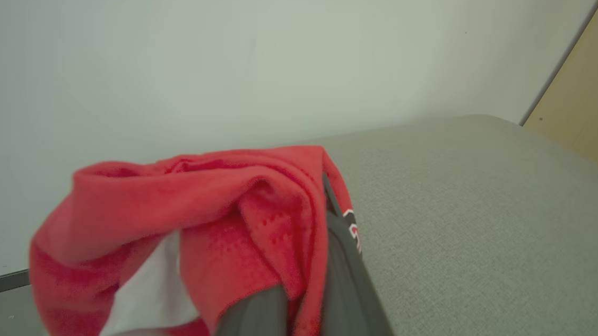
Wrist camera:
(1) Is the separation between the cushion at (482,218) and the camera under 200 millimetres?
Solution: No.
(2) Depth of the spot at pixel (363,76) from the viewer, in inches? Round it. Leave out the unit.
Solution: 21
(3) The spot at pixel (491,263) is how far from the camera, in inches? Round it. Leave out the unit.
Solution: 11
